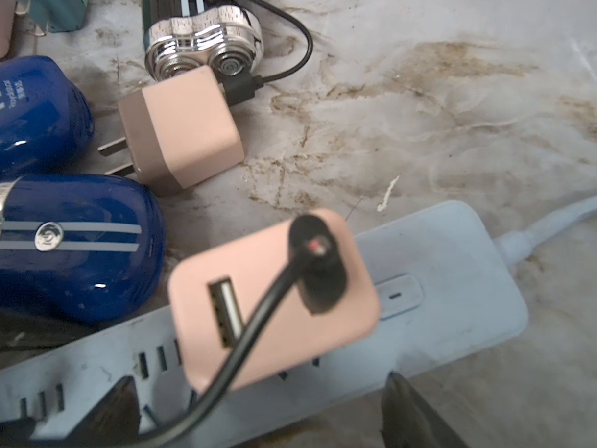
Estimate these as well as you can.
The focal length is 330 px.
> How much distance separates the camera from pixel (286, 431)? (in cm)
12.6 centimeters
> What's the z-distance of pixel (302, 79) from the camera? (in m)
0.164 meters
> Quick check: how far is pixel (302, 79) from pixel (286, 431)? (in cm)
14.5 centimeters
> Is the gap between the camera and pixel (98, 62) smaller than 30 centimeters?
yes
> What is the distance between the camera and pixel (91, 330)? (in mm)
123 millimeters
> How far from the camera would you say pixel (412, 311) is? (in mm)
110 millimeters
